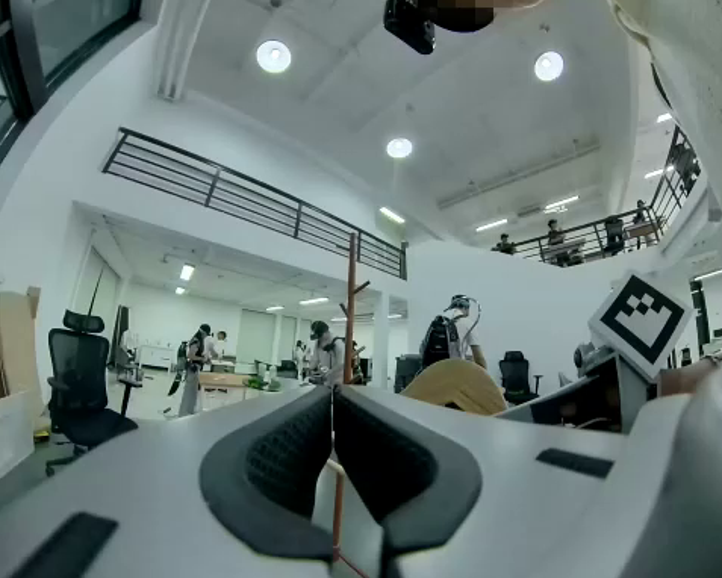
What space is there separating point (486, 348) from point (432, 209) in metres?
5.753

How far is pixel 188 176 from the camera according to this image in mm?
2581

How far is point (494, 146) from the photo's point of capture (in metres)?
5.521

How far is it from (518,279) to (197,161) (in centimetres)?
629.8

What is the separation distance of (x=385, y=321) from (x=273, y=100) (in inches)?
214.07

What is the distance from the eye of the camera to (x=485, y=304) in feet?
15.428

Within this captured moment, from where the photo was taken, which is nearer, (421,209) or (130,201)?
(130,201)

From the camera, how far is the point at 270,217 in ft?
11.832

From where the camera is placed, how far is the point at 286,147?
4.167 meters

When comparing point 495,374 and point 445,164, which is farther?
point 445,164

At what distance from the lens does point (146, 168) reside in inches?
84.45

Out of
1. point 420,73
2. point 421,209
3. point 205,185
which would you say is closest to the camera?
point 205,185

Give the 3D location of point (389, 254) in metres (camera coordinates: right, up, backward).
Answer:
(0.787, 0.920, -6.196)

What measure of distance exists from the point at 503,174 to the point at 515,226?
120.10 inches

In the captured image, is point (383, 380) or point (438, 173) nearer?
point (383, 380)

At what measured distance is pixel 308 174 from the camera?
459.9cm

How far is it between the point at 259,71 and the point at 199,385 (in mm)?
6083

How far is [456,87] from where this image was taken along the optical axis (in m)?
3.946

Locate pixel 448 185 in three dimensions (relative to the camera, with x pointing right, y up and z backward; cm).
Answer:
(303.1, 346.3, -721.1)

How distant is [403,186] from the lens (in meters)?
7.011

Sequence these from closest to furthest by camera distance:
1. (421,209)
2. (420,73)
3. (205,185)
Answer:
(205,185) < (420,73) < (421,209)

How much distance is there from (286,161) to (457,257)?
175.86 inches

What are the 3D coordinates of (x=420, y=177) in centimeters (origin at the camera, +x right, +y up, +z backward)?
(194.9, 353.6, -686.6)
